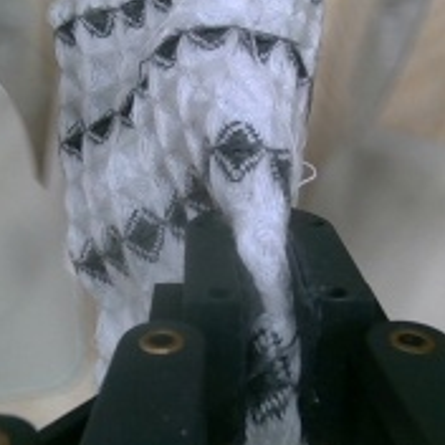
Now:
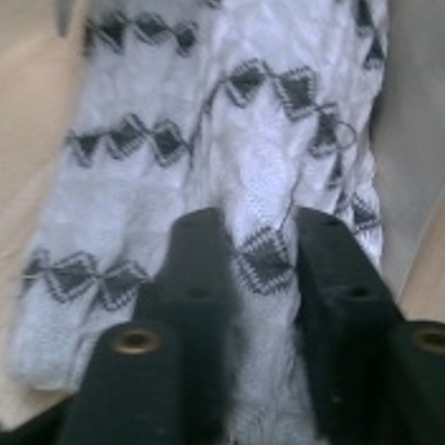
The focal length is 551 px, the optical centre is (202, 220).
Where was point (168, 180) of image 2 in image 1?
hidden
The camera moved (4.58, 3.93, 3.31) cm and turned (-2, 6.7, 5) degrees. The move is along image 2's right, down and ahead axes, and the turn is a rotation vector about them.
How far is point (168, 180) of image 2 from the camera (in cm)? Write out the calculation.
In image 1: hidden, so can't triangulate
Depth by eye ~ 12.0 cm
